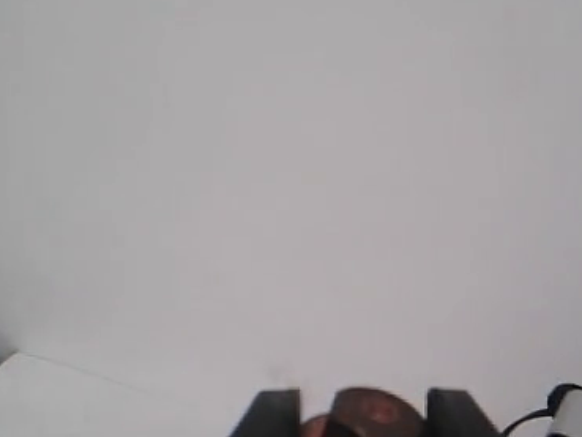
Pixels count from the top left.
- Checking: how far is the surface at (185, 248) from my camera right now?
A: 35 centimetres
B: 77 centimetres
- B
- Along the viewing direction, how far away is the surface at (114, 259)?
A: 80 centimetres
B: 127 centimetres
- A
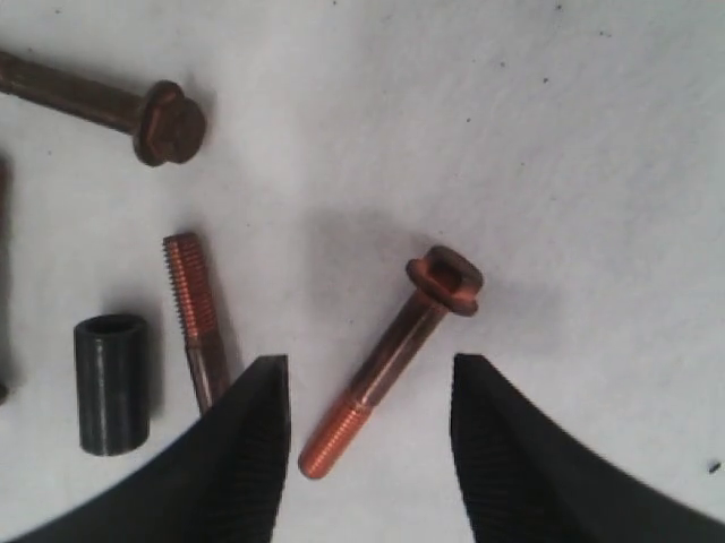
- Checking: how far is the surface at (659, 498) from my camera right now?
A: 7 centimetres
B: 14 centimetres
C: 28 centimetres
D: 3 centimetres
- A
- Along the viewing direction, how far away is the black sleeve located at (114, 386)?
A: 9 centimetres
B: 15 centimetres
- B
